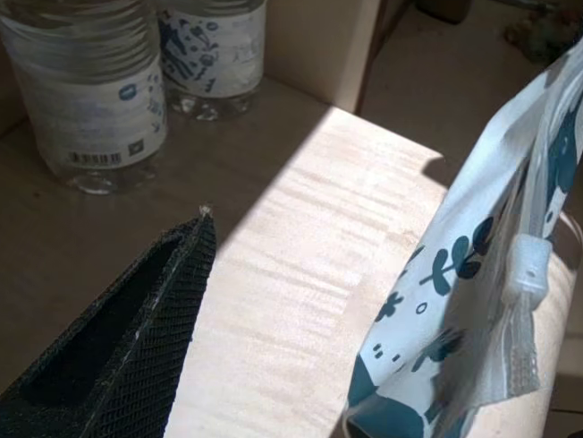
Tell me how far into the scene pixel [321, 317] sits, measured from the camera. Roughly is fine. 0.32m
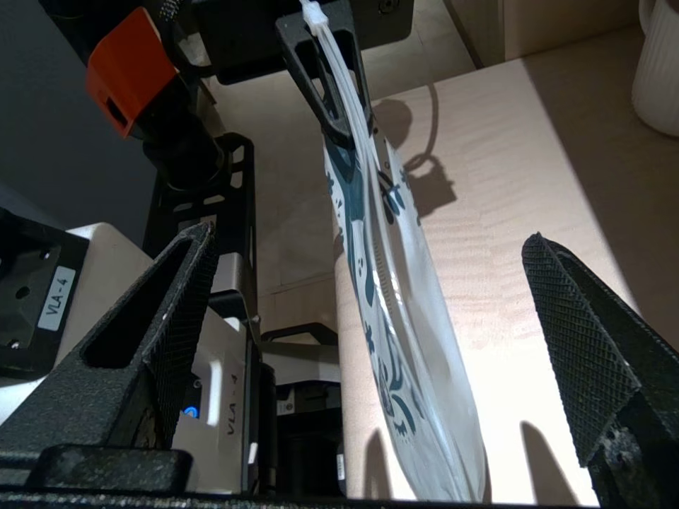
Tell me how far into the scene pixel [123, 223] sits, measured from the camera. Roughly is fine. 1.15m
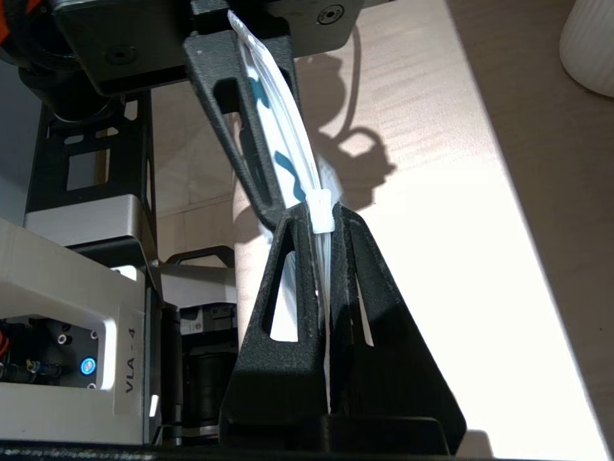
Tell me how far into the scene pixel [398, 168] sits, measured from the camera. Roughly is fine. 0.31m
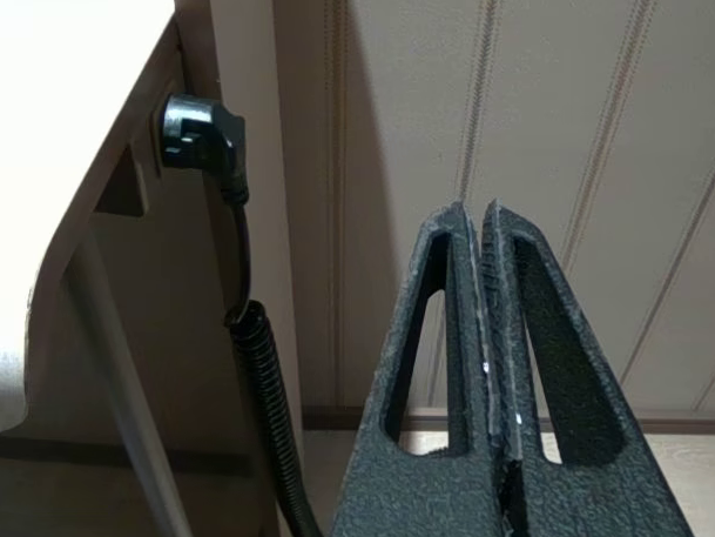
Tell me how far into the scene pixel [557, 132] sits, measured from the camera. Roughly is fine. 0.62m
